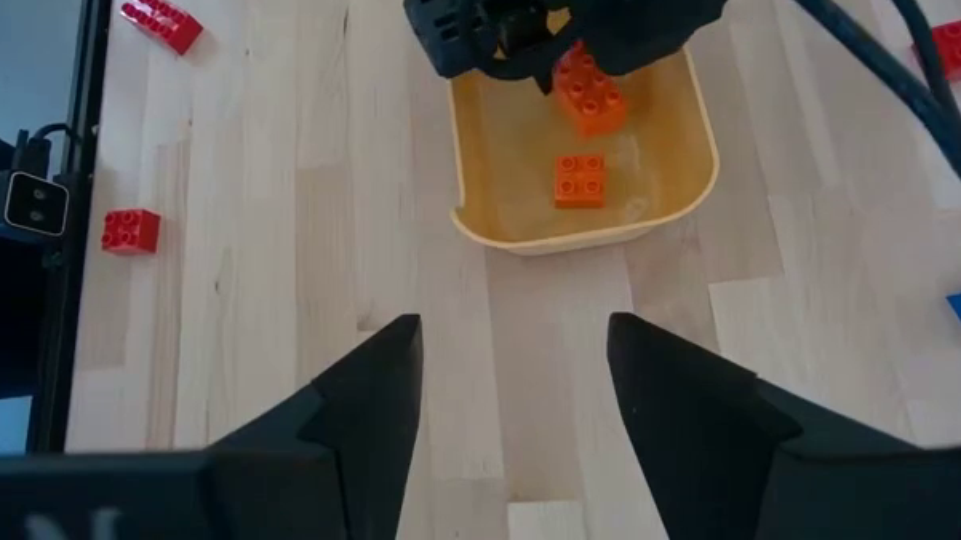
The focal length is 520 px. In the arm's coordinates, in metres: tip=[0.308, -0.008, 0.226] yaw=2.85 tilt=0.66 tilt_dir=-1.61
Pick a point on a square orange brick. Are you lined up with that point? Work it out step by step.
Square orange brick: pixel (581, 179)
Where the gripper would land if lowered straight down: (563, 378)
Gap right in the picture ≈ 0.018 m
Gap up in the picture ≈ 0.128 m
Picture right, in the arm's axes = (cos(yaw), sin(yaw)) = (cos(2.85), sin(2.85)) = (-0.958, 0.287)
Picture up, in the arm's axes = (-sin(yaw), cos(yaw)) = (-0.287, -0.958)
Move = gap right × picture right + gap up × picture up = 0.018 × (-0.958, 0.287) + 0.128 × (-0.287, -0.958) = (-0.054, -0.117) m
Target = tip + move = (0.308, -0.008) + (-0.054, -0.117) = (0.254, -0.125) m
Length of the move = √((-0.054)² + (-0.117)²) = 0.129 m
Lined up (within 0.02 m)? 0.129 ≥ 0.02, so no
